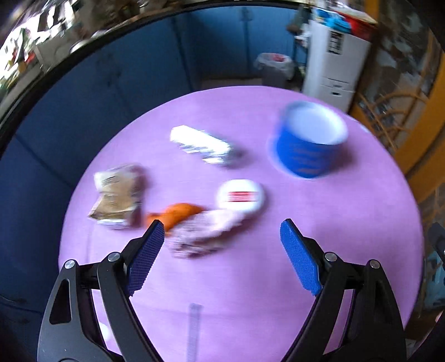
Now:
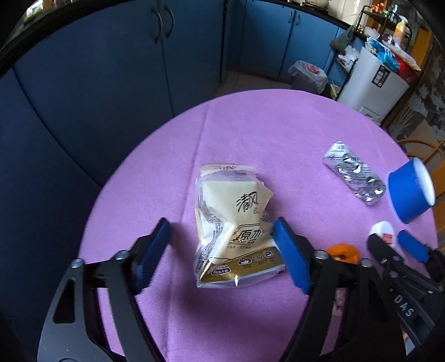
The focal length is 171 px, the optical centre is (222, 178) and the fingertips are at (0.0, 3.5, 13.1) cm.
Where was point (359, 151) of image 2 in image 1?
[234, 123]
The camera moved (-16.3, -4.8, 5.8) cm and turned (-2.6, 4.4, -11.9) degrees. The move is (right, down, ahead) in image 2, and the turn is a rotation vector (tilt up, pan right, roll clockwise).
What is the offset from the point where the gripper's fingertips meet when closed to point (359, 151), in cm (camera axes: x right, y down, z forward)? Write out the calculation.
Same point in image 1: (234, 123)
Lens distortion: too large to triangulate
Estimated depth ~ 16.9 cm
Right of the camera ~ 18.1 cm
Down from the camera ~ -3.6 cm
From the fingertips = (right, down, depth) - fingertips = (18.1, -3.6, 16.9) - (0.0, 3.5, 13.1) = (18.1, -7.1, 3.8) cm
Would the fingertips close on that exact spot? no
